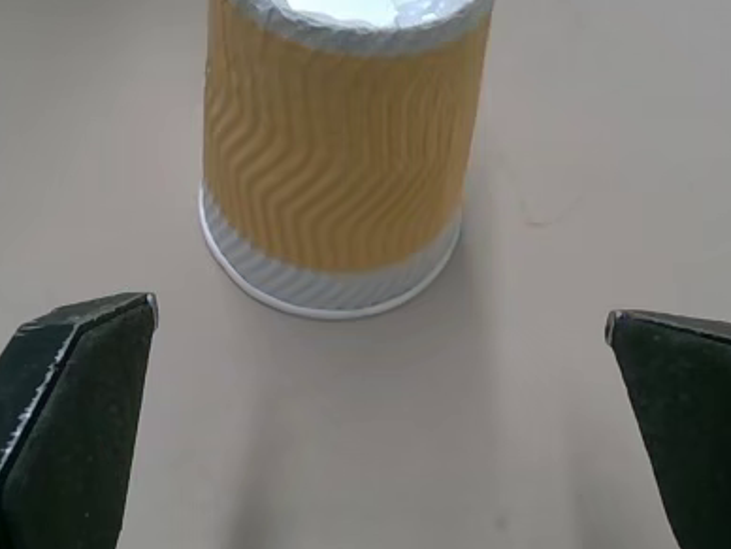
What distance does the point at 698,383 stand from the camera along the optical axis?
0.085 m

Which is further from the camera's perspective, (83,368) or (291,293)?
(291,293)

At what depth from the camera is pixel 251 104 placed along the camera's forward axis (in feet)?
0.467

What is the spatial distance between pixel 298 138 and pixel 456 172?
0.039 meters

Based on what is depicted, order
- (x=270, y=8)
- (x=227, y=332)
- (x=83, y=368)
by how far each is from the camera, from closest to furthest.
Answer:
(x=83, y=368), (x=270, y=8), (x=227, y=332)

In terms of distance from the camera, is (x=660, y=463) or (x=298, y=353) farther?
(x=298, y=353)

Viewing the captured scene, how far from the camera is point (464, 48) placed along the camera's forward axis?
13.9cm

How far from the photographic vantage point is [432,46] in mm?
132

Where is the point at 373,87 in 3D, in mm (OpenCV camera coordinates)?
(1, -33, 134)

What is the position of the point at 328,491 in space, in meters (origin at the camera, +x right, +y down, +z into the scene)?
(-0.008, 0.045, 0.155)

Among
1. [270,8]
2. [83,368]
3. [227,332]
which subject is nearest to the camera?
[83,368]

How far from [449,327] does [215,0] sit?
9.0 centimetres

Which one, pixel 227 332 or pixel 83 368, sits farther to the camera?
pixel 227 332

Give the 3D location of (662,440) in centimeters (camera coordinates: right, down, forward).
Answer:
(3.7, 2.1, 9.3)

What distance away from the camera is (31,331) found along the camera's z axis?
0.074 meters

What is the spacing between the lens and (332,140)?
142 mm

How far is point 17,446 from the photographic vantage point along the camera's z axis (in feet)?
0.196

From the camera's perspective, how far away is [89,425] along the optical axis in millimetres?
74

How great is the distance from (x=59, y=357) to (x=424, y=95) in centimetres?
9.0

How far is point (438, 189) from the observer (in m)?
0.160

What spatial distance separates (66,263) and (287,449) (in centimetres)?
7.1

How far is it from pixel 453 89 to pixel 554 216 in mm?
68
